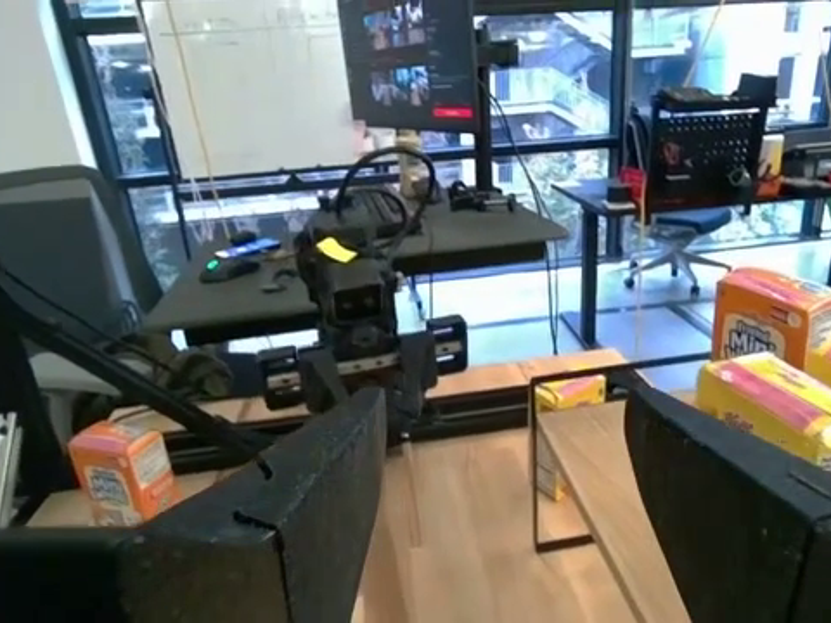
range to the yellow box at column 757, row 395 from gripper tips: 18.6 centimetres.
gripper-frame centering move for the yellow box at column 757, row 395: 12.1 centimetres right, 6.7 centimetres down.
